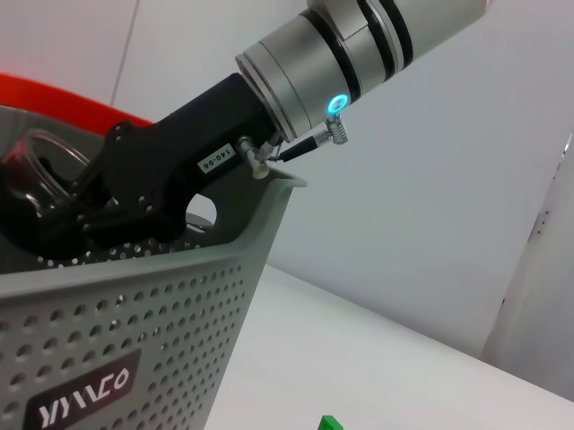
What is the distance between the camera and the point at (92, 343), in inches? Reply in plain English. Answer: Its depth is about 8.0 inches.
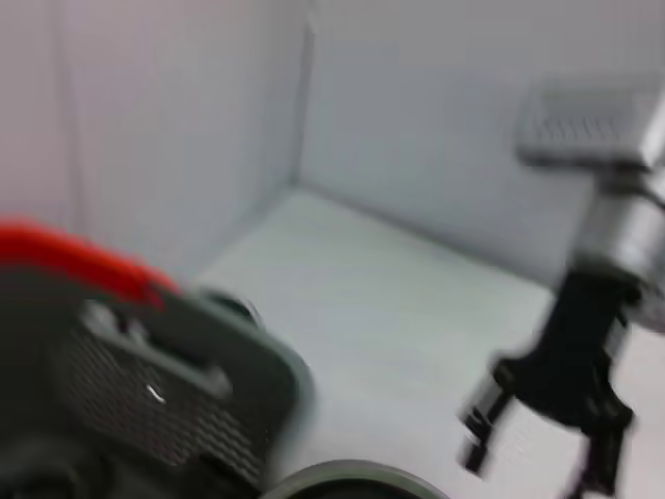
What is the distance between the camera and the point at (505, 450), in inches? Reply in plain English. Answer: Its depth is about 22.4 inches.
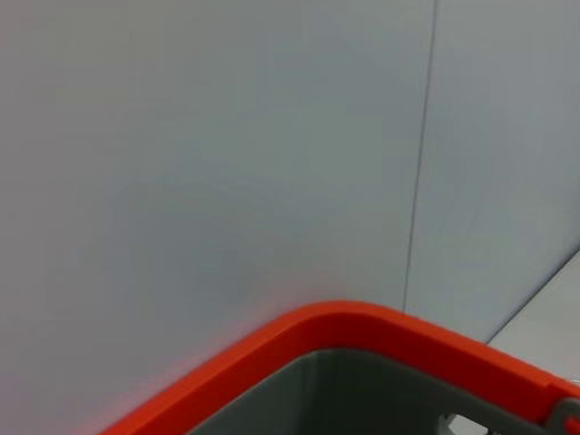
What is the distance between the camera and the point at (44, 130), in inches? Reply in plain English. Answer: Its depth is about 7.9 inches.
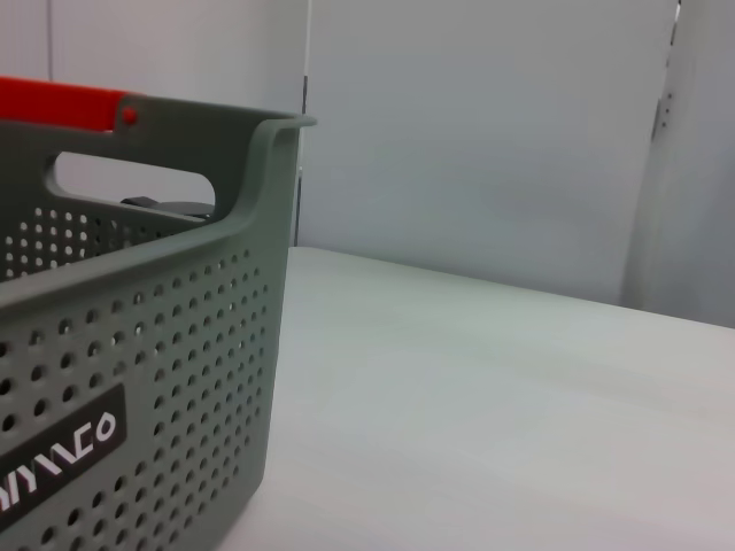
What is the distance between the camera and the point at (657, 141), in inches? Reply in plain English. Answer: Its depth is about 28.2 inches.
